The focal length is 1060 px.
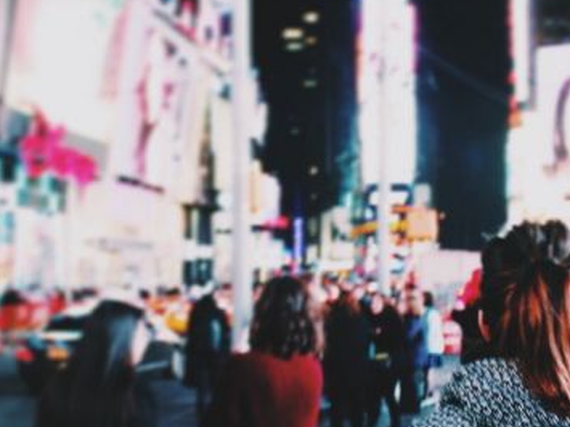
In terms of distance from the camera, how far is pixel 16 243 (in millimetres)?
39103

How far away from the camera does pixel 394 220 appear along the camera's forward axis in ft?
78.0

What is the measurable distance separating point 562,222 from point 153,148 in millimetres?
54358

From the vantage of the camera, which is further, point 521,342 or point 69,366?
point 69,366

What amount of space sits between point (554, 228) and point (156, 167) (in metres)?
55.3

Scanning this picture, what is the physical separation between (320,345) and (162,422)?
35.0ft

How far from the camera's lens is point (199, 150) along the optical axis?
6771cm

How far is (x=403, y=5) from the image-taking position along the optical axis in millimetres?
73499

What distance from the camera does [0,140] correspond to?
36.8m

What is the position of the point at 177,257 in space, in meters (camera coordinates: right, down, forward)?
(-6.35, 2.64, 63.23)

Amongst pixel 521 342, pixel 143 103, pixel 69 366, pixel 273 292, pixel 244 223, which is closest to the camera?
pixel 521 342

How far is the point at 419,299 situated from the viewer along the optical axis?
1395cm

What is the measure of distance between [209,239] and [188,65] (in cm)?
1594

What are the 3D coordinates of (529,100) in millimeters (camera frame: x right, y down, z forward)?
(15591, -7221, 67435)

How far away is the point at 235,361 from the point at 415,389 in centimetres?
959

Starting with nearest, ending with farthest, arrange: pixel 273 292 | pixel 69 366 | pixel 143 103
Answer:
pixel 69 366
pixel 273 292
pixel 143 103

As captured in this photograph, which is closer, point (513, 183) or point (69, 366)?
point (69, 366)

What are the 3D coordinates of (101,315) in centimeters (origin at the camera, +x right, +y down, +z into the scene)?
(-70, 39, 412)

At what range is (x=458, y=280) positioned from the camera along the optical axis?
112 feet

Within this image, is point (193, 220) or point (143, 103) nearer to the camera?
point (143, 103)

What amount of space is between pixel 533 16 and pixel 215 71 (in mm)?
24181

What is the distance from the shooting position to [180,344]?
2370cm

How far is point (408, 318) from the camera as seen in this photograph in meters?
13.7
